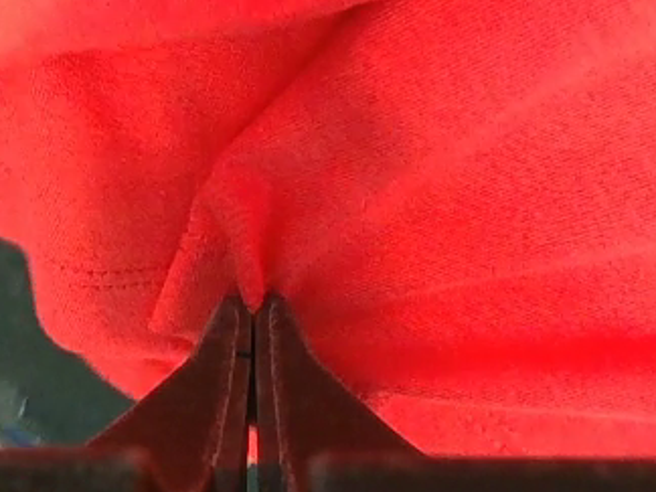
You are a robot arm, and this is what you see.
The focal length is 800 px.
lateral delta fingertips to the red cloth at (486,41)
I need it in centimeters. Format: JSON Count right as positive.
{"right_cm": 3.3}
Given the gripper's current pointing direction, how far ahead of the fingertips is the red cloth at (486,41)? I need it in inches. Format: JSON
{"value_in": 0.4}
